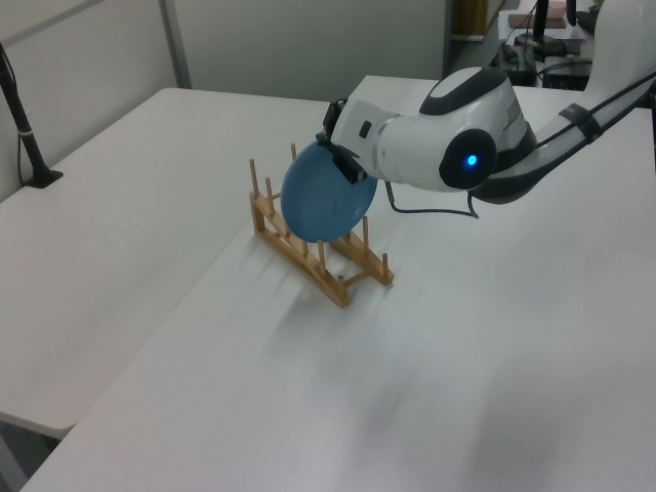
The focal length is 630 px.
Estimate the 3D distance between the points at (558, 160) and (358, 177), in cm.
28.7
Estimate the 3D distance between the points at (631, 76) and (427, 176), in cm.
28.1
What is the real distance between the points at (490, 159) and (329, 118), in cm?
29.9
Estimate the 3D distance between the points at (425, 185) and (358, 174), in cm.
21.7
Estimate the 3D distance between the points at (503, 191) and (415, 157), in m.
0.144
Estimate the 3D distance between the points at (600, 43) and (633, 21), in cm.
5.5
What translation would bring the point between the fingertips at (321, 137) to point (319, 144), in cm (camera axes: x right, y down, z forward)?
-0.3, 1.2, -1.1
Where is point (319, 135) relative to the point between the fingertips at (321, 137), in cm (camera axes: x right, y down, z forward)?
-0.3, 0.0, -1.9
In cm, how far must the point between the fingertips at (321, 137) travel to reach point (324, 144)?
3.1
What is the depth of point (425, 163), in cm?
70.5
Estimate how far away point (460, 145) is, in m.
0.684
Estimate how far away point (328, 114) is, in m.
0.920
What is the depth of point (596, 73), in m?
0.792
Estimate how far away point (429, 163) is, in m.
0.700
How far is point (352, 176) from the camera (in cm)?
94.0
